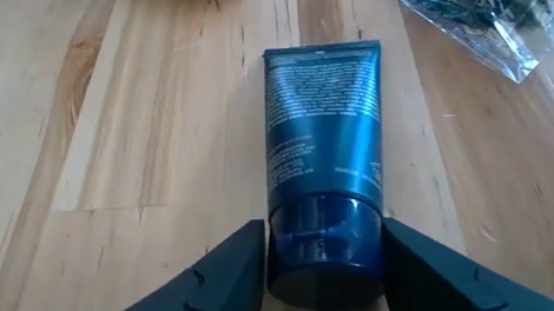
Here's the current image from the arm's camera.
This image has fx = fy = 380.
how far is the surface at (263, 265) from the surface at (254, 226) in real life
0.4 in.
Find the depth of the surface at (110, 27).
7.0 in.
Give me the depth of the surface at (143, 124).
5.7 in.
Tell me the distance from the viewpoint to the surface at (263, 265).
3.7 in.
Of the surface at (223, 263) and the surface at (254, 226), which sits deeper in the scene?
The surface at (254, 226).
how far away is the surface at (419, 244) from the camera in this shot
3.3 in.
